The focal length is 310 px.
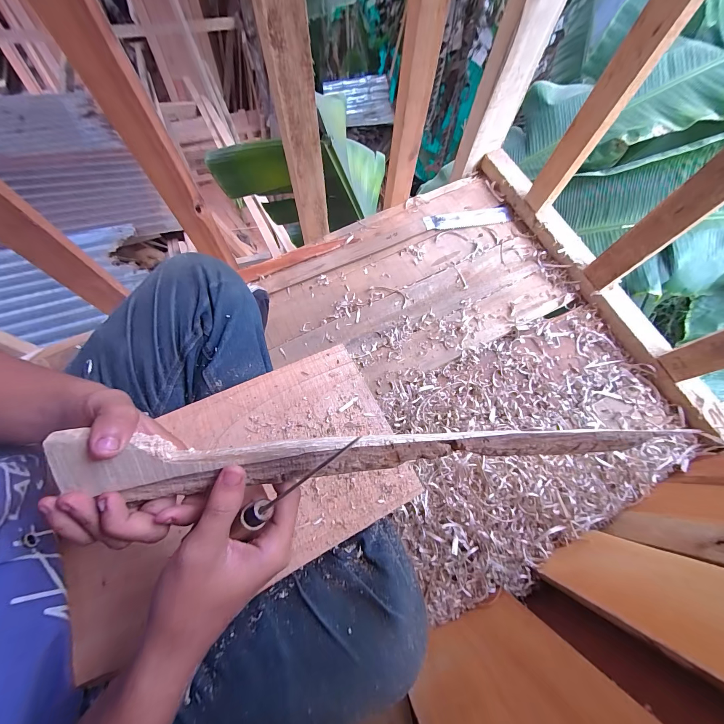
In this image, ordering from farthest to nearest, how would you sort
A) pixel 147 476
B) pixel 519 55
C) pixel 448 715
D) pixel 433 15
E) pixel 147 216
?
pixel 147 216 > pixel 519 55 > pixel 433 15 > pixel 448 715 > pixel 147 476

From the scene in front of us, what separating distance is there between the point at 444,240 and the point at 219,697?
0.742 m

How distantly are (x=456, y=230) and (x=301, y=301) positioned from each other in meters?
0.369

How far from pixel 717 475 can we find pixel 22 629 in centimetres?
78.3

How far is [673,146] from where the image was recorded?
942mm

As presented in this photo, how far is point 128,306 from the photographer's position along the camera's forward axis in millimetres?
362

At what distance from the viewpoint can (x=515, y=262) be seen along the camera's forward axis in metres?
0.643

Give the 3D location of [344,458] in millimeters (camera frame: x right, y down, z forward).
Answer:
(-12, 67, 214)

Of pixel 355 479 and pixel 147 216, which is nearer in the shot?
pixel 355 479

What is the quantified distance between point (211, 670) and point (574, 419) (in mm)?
595

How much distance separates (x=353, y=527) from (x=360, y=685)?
0.116m

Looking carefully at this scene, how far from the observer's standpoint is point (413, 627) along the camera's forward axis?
11.06 inches

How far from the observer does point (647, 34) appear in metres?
0.383

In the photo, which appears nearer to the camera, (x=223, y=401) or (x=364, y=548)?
(x=364, y=548)

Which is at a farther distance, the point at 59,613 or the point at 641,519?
the point at 641,519

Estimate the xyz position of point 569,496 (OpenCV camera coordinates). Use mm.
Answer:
(322, 209, 479)

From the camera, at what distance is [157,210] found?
1.775 m

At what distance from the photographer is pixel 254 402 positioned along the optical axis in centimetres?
35.9

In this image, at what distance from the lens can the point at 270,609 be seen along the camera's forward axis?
28.5cm

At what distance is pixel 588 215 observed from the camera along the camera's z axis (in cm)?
122.8

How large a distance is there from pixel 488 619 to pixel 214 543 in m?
0.398

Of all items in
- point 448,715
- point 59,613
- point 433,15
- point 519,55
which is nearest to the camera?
point 59,613

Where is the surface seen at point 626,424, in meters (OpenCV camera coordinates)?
(0.452, 0.108, 0.528)
